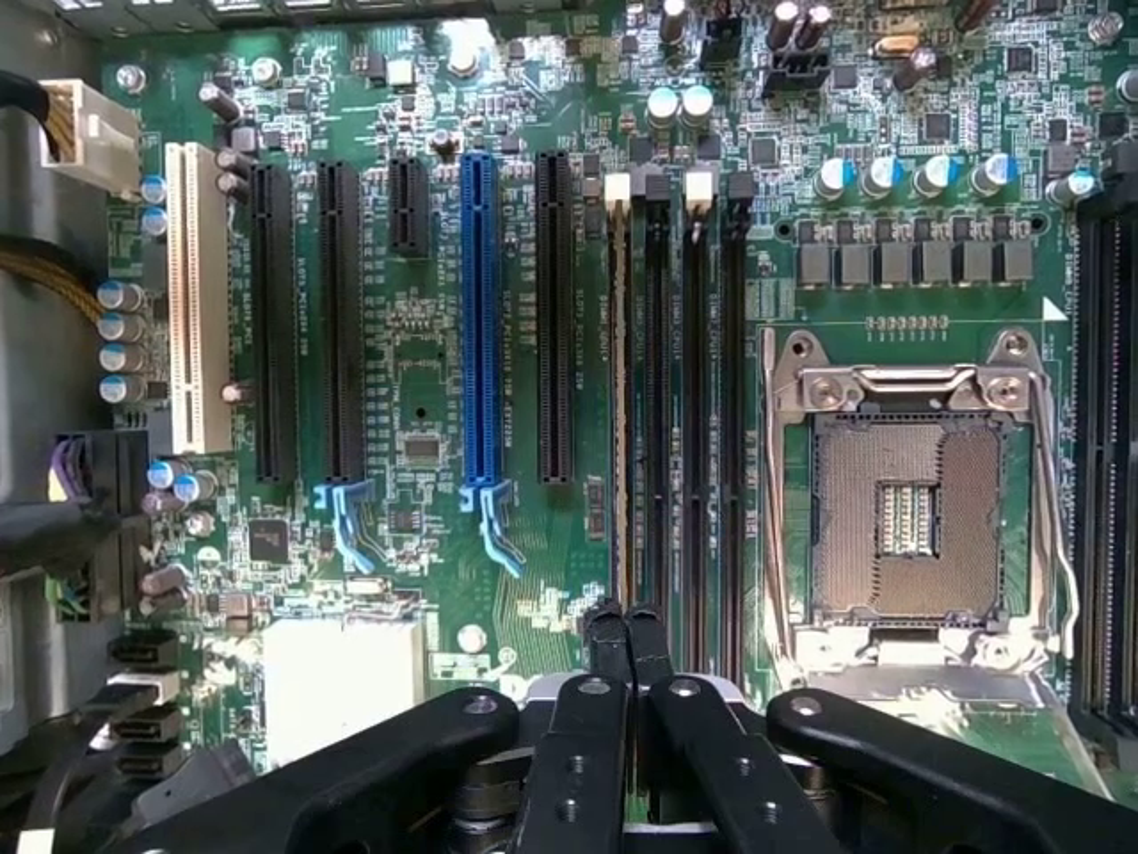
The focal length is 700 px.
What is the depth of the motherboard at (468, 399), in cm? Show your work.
True span ≈ 28.0 cm
Opposite edges: (107, 399), (1121, 399)
Span in the image = 1121 - 107 = 1014 px
Distance = focal length · true span / span in the image = 700 · 28.0 / 1014 = 19.3 cm
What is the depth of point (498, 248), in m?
0.196
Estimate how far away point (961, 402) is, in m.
0.186
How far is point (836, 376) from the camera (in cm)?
18.7
